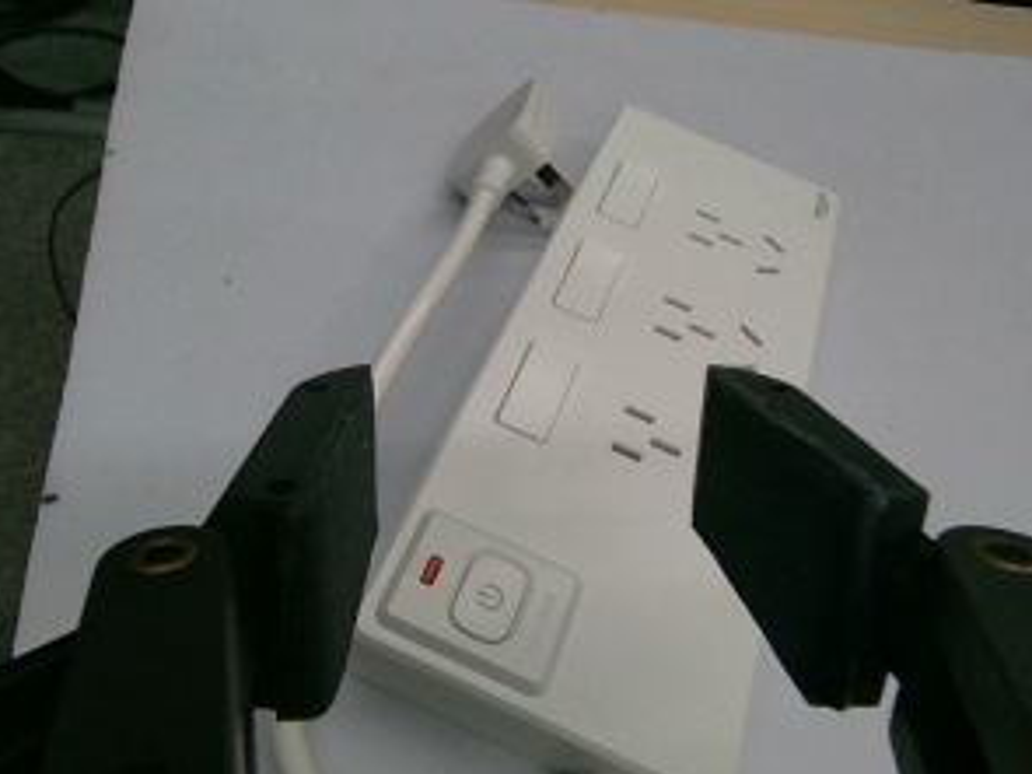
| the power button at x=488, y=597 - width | 1.3 centimeters |
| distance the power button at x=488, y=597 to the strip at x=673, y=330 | 9.8 centimeters |
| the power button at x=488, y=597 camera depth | 16.0 centimeters |
